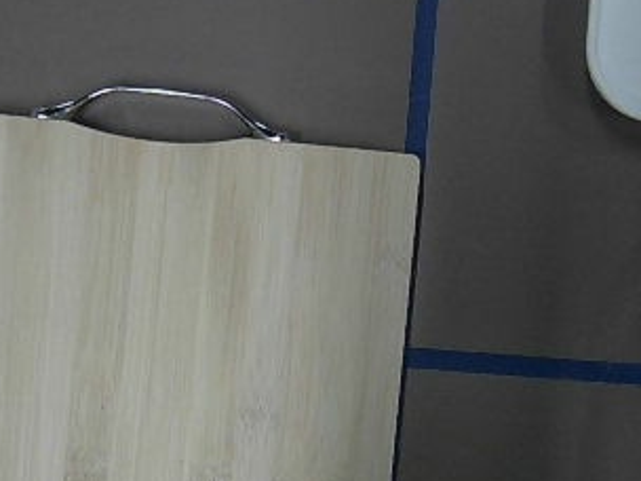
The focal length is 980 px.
How far off is pixel 599,174 from pixel 566,247 (centimeters)? No need to be exact. ~4 centimeters
Tell me the distance from the camera to pixel 566,247. In centimeters, please. No need to be exact. Close to 46 centimeters.
Tell me the distance from the viewpoint to pixel 574,203. In centimeters, please. No need to be exact. I'd say 46 centimeters.
How far away from the viewer does pixel 416,254 sit (centimeters)? No need to be exact. Depth: 46 centimeters.
Find the depth of pixel 608,317. In centimeters, please. No need to be exact. Depth: 46 centimeters.
